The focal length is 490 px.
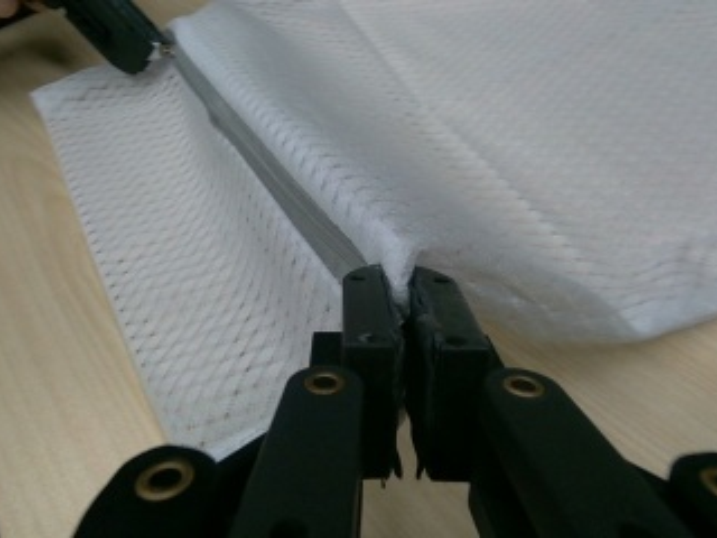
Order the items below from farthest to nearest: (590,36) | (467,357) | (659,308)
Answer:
(590,36) > (659,308) > (467,357)

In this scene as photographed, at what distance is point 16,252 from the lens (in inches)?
8.12

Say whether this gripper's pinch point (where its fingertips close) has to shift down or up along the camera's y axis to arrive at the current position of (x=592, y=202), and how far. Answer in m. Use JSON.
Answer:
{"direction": "up", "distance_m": 0.032}

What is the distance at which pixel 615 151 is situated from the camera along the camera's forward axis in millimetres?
203

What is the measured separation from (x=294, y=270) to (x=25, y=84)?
23.6 cm

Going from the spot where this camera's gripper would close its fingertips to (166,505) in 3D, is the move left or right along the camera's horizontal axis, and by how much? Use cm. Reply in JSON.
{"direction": "left", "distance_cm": 2.7}

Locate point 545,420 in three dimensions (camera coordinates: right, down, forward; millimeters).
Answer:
(24, 19, 62)

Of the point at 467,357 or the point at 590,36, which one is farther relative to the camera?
the point at 590,36

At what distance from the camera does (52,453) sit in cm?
15.4

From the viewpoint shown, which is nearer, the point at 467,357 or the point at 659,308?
the point at 467,357

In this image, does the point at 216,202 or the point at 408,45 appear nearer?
the point at 216,202

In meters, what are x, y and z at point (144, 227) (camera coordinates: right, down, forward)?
(-0.092, -0.018, 0.206)

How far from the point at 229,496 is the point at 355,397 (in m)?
0.020

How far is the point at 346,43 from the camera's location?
0.878 ft

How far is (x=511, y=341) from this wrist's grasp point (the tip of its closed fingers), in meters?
0.068

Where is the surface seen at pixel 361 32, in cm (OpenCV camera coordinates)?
(0.2, -13.3, 27.3)

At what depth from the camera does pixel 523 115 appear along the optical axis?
0.221 metres

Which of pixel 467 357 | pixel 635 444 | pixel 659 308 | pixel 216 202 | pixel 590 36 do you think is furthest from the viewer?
pixel 590 36

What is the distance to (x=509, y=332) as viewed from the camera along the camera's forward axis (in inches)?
6.42

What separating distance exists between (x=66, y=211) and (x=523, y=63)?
0.229 m

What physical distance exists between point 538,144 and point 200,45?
0.166 meters

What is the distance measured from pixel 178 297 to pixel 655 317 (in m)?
0.166

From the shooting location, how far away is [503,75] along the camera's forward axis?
23.9 centimetres

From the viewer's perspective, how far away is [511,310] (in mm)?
163

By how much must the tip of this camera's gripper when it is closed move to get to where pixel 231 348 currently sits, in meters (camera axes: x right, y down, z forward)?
(-0.050, 0.021, 0.054)

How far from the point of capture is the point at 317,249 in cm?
17.3

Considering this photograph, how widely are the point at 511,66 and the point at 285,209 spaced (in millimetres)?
141
